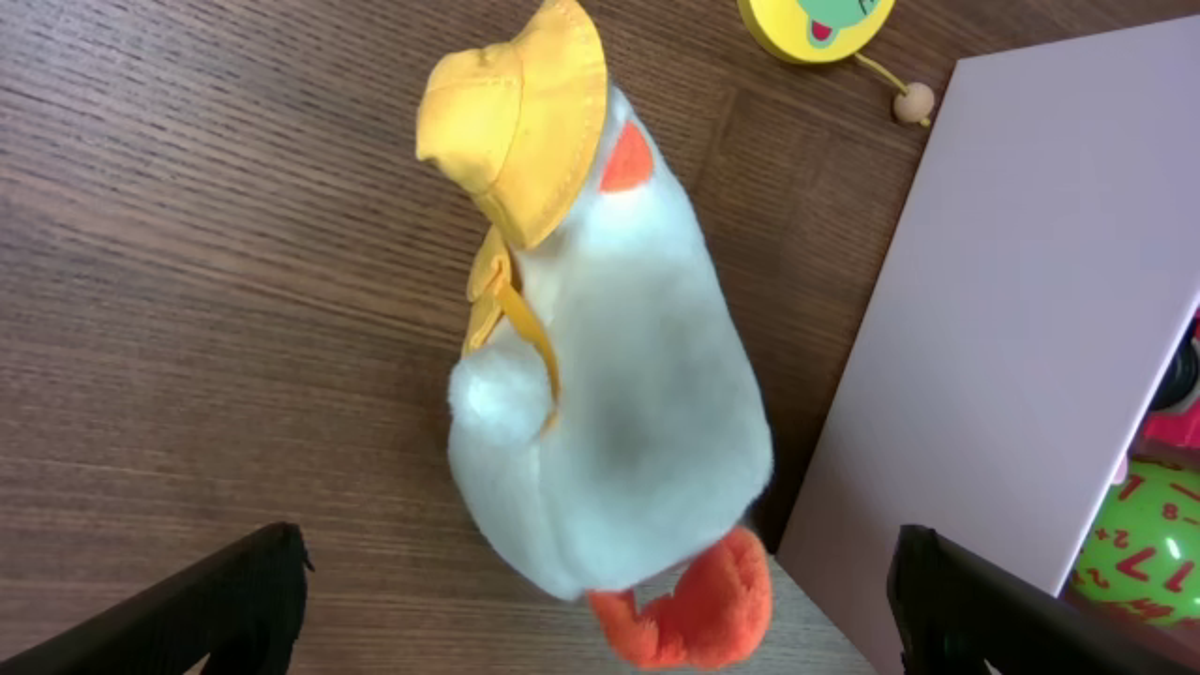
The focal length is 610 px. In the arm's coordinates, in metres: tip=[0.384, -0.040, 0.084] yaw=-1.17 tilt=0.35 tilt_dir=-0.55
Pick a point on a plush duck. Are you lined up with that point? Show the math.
Plush duck: pixel (610, 434)
Spot straight below the gripper: (556, 471)
Offset right in the picture ~ 0.011 m
Offset up in the picture ~ 0.007 m
Picture right, in the arm's axes = (cos(yaw), sin(yaw)) = (cos(-1.17), sin(-1.17)) = (0.390, -0.921)
Picture up, in the arm's axes = (-sin(yaw), cos(yaw)) = (0.921, 0.390)
Move = offset right * picture right + offset up * picture up = 0.011 * (0.390, -0.921) + 0.007 * (0.921, 0.390) = (0.011, -0.007) m
Target = tip + move = (0.384, -0.040) + (0.011, -0.007) = (0.395, -0.047) m
Length of the move = sqrt(0.011**2 + (-0.007)**2) = 0.013 m
Lined up (within 0.02 m)? 0.013 < 0.02, so yes
